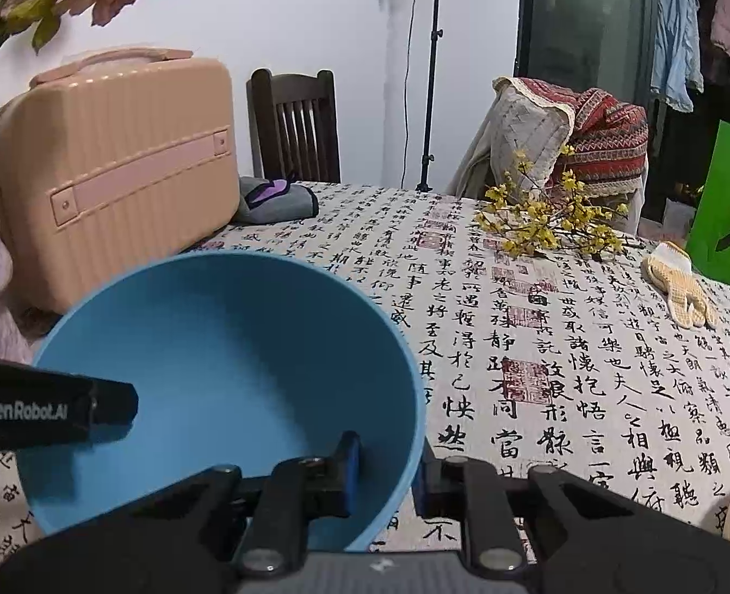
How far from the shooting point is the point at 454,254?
18.77 inches

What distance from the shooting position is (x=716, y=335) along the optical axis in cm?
35.0

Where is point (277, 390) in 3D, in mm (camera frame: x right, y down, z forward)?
(-41, 43, 182)

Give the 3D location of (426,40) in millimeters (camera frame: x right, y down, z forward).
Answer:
(241, -1104, 1458)

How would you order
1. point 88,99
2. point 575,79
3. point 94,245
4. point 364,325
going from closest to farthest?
point 364,325 < point 88,99 < point 94,245 < point 575,79

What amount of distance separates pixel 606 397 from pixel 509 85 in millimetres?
1081

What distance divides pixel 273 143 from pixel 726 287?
0.94m

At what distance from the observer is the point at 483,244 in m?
0.51

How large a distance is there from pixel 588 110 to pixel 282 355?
42.93 inches

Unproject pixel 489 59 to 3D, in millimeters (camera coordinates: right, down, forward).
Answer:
(545, -1107, 1564)

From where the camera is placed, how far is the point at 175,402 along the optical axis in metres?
0.17

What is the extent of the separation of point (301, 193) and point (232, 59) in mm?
369

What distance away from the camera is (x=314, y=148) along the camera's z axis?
1.08 metres

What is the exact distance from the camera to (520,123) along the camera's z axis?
0.95m

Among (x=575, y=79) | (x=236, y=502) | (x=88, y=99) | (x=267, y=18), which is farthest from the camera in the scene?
(x=575, y=79)

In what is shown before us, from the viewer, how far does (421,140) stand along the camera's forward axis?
170.3cm

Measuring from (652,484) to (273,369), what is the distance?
0.25 m

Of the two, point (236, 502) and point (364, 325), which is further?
point (364, 325)

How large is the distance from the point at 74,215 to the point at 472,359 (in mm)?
369

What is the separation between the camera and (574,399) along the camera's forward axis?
0.27 metres

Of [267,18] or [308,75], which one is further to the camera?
[308,75]

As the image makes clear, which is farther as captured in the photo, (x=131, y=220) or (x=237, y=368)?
(x=131, y=220)

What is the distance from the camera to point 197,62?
38.8cm
